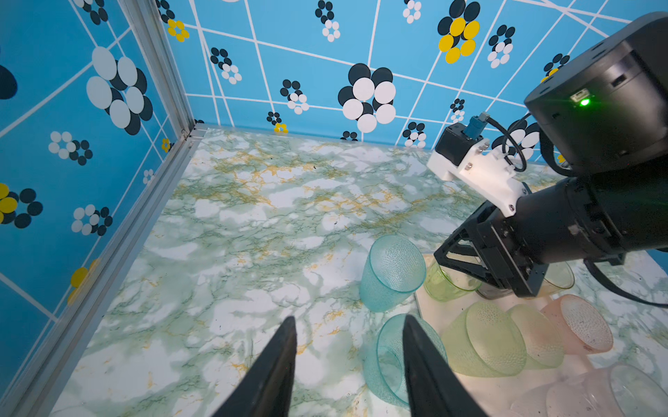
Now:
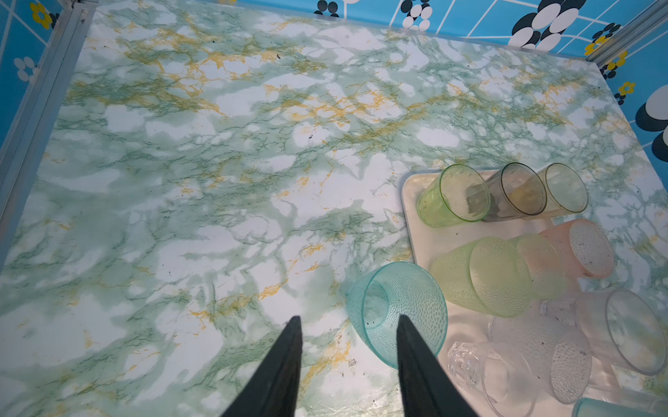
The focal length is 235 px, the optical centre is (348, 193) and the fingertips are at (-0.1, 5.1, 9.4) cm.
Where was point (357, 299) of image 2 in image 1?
[372, 363]
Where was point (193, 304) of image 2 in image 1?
[234, 356]
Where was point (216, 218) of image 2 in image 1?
[260, 283]
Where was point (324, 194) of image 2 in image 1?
[345, 268]
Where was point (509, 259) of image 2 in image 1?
[502, 323]
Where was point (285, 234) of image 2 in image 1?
[313, 300]
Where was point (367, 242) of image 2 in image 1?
[381, 311]
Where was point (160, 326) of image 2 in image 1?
[206, 374]
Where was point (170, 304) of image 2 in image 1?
[216, 355]
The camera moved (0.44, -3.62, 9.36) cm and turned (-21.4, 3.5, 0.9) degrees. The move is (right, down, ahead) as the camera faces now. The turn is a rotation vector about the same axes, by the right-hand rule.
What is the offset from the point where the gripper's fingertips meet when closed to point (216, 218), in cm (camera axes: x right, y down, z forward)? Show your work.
In image 1: (260, 283)
Lens distortion: small
With the camera's turn undone = (260, 283) rotated by (21.4, -3.5, -0.9) degrees = (251, 194)
Shift in x = 251 − 216 = 35 px
Pixels from centre = 251 − 348 = -97 px
Depth = (focal length × move right − pixels from centre × move ahead) / shift = (235 × 0.44 − (-97) × 9.36) / 35 = (103.4 − (-907.92)) / 35 = 1011.32 / 35 = 28.9 cm
Right of the camera ≈ -16.4 cm
Down from the camera ≈ 2.9 cm
Offset = (right, down, depth) − fingertips = (-16.4, 2.9, 28.9) − (-0.1, 5.1, 9.4) = (-16.3, -2.2, 19.5) cm
Between the fingers? no
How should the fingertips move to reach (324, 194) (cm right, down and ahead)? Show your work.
In image 1: (345, 268)
Lens distortion: small, but non-square pixels can throw off triangulation
Estimated depth ≈ 34.1 cm
Right of the camera = (x − centre x) × depth / focal length = (324 − 348) × 34.1 / 235 = -3.5 cm
Down from the camera = (y − centre y) × depth / focal length = (194 − 193) × 34.1 / 235 = 0.1 cm
Offset = (right, down, depth) − fingertips = (-3.5, 0.1, 34.1) − (-0.1, 5.1, 9.4) = (-3.4, -5.0, 24.7) cm
Between the fingers? no
